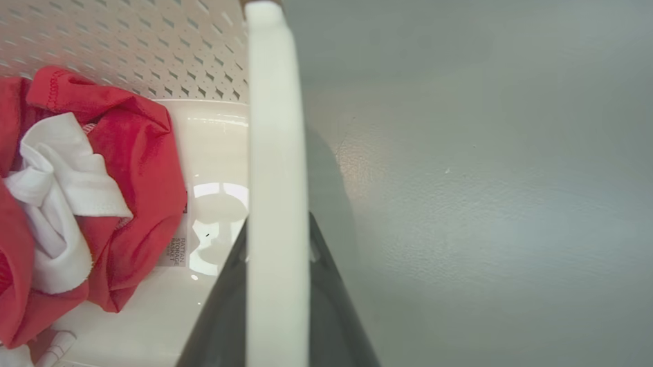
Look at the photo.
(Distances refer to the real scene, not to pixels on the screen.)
- the point at (440,25) to the point at (474,249) dist: 14.1 cm.
- the point at (602,242) distance from the point at (102,1): 28.2 cm.
- camera depth of the point at (440,25): 23.1 cm.
